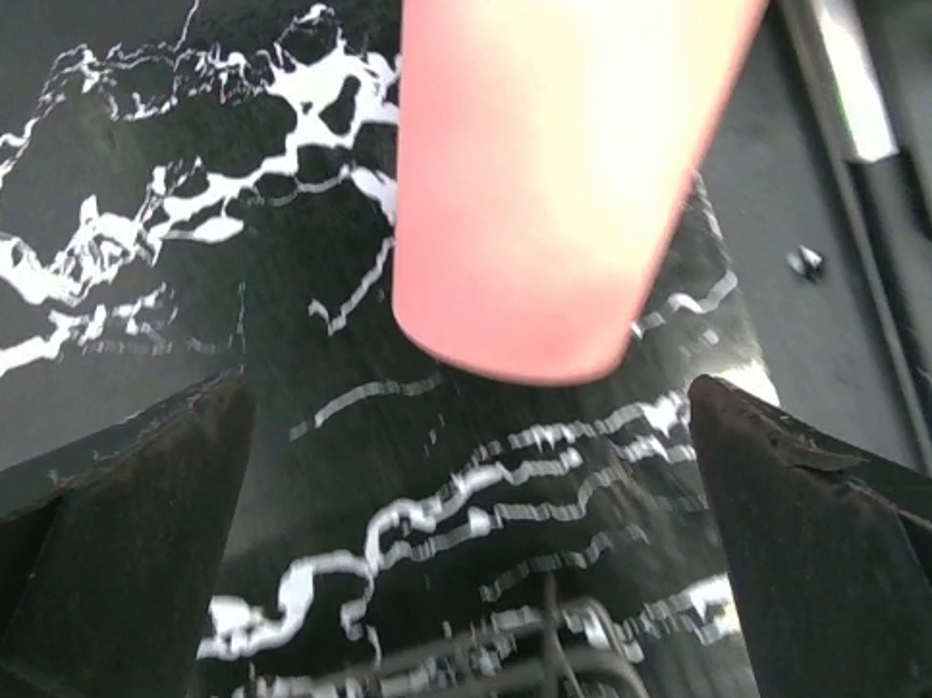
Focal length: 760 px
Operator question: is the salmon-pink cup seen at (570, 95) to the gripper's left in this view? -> No
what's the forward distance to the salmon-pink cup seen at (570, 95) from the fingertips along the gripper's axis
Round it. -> 4 cm
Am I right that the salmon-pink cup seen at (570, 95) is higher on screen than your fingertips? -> Yes
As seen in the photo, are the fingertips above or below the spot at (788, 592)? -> Above
